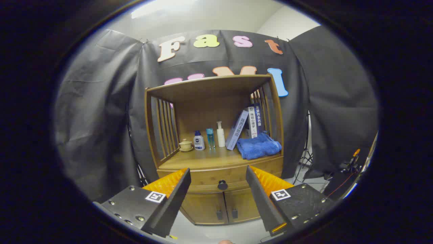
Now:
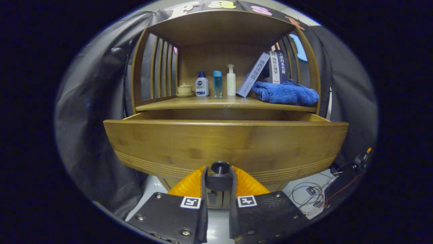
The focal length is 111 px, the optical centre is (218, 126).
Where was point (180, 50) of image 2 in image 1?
[175, 105]
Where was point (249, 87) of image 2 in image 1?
[234, 143]
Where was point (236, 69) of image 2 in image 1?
[224, 123]
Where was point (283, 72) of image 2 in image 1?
[259, 125]
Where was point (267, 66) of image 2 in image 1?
[247, 121]
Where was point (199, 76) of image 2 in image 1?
[196, 134]
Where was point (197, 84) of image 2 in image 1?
[195, 141]
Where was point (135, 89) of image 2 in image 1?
[154, 154]
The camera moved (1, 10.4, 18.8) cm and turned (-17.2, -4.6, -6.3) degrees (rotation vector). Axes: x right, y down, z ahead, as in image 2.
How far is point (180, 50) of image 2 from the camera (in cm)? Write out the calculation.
Match in image 1: (175, 105)
Lens distortion: too large to triangulate
Depth by eye ≈ 46.7 cm
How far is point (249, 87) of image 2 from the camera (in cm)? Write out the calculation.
Match in image 1: (234, 143)
Lens distortion: too large to triangulate
Depth by eye ≈ 39.0 cm
